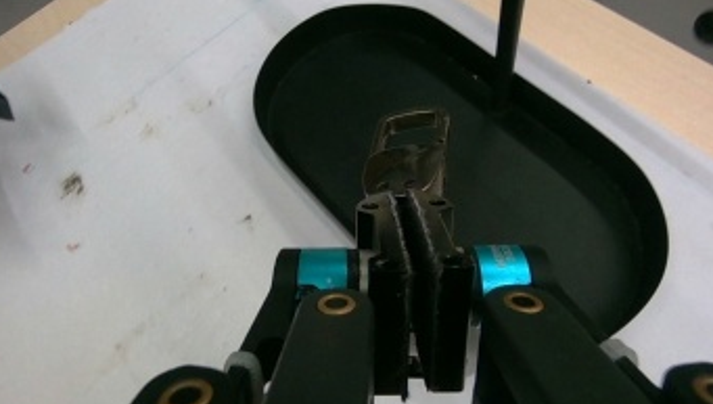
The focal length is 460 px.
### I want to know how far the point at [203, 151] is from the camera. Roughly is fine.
35 centimeters.

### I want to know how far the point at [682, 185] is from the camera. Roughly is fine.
28 centimeters.

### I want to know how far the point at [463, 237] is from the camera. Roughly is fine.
29 centimeters.

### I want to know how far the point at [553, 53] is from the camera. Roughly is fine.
36 centimeters.

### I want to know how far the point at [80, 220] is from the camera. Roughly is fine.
34 centimeters.

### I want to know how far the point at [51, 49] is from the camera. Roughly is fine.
44 centimeters.

